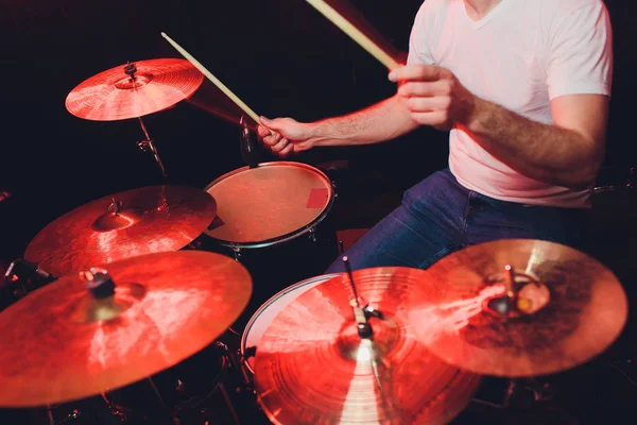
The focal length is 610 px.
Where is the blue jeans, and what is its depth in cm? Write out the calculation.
Location: (455, 226)
Endpoints: (332, 262), (585, 209)
Size in the image = √((585 - 332)² + (262 - 209)²) = 258 px
Physical size ≈ 58.8 cm
Depth = focal length · physical size / size in the image = 610 · 58.8 / 258 = 139.0 cm
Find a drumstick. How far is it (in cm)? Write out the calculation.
Location: (213, 79)
Endpoints: (161, 33), (258, 120)
Size in the image = √((258 - 161)² + (120 - 33)²) = 130 px
Physical size ≈ 27.7 cm
Depth = focal length · physical size / size in the image = 610 · 27.7 / 130 = 130.0 cm
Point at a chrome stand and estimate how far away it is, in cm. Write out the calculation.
Location: (151, 148)
Endpoints: (137, 118), (166, 177)
Size in the image = √((166 - 137)² + (177 - 118)²) = 66 px
Physical size ≈ 18.3 cm
Depth = focal length · physical size / size in the image = 610 · 18.3 / 66 = 169.1 cm
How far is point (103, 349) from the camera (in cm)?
94.1
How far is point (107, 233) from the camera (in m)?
1.320
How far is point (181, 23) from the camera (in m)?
1.983
